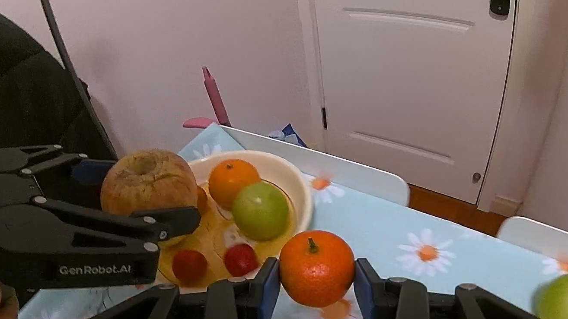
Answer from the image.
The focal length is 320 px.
<question>With fake shallow focus locked on the nearest part of the scene, which of the green apple located at x=260, y=206 or the big orange located at x=315, y=261 would look crisper?</question>
<answer>the big orange</answer>
<question>If the two objects were slid sideways until they lined up along the camera's line of sight, which would block the other from view, the green apple located at x=260, y=206 or the big orange located at x=315, y=261?</question>
<answer>the big orange</answer>
